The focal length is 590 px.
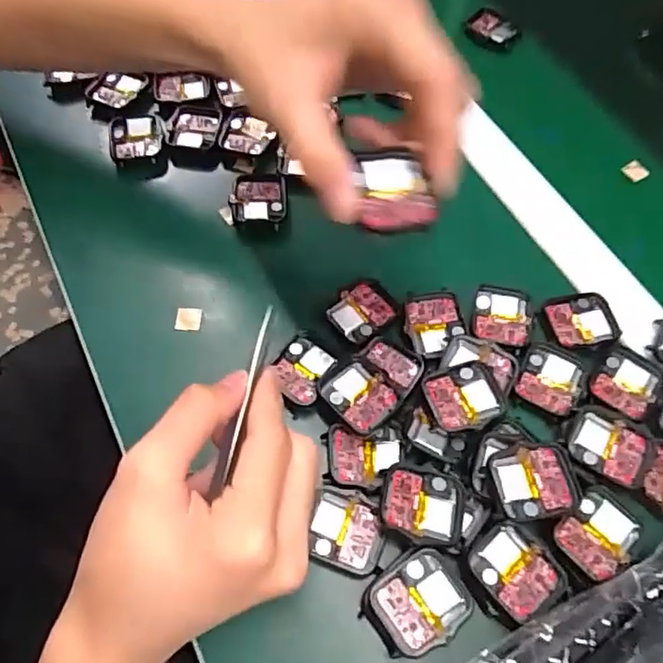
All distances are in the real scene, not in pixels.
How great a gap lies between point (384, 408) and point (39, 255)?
46.31 inches

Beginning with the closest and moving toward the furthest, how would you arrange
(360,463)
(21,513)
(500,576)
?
(500,576)
(360,463)
(21,513)

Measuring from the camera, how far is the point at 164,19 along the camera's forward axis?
0.31 m

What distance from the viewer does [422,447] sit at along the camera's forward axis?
32.0 centimetres

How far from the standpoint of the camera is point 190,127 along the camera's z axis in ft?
1.46

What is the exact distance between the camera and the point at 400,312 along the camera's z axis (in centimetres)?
36.9

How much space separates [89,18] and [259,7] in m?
0.11

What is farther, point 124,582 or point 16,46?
point 16,46

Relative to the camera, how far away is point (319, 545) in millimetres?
300

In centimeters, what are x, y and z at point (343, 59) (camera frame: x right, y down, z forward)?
(0.5, -11.9, 26.0)

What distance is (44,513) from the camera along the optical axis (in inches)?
18.88

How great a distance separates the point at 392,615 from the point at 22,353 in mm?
451

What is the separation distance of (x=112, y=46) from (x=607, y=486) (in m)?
0.36

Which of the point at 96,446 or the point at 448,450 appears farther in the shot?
the point at 96,446

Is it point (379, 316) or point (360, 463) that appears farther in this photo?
point (379, 316)

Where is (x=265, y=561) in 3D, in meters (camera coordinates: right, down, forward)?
(-0.025, 0.089, 0.230)

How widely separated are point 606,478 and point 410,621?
0.13 m

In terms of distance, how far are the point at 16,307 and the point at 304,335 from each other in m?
1.06

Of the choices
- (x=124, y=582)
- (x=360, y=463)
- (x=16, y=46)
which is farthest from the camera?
(x=16, y=46)

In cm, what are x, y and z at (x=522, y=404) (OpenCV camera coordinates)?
(11.1, 4.2, 34.5)

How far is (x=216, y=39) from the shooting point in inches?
11.57

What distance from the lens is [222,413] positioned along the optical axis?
10.64 inches

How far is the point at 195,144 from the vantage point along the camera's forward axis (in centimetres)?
43.8
